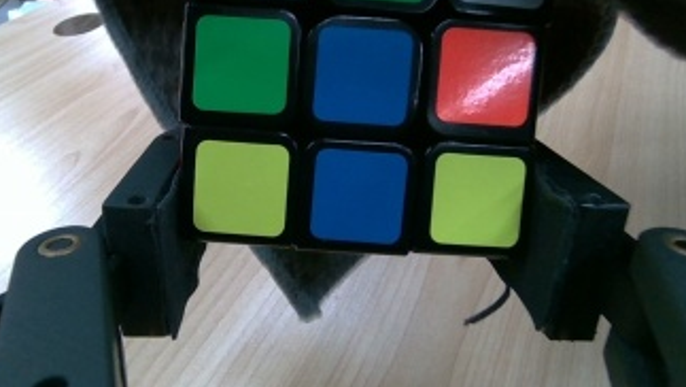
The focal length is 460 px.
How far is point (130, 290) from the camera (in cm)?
7.4
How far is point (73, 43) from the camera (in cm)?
40.2
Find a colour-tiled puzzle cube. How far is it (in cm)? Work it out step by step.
Pixel: (370, 7)
Edges: (185, 60), (535, 81)
Span in the image = √((535 − 185)² + (81 − 60)²) = 351 px
Physical span ≈ 6.1 cm
Distance from the camera = focal length × physical span ÷ span in the image = 460 × 6.1 ÷ 351 = 8.0 cm
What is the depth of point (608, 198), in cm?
7.1
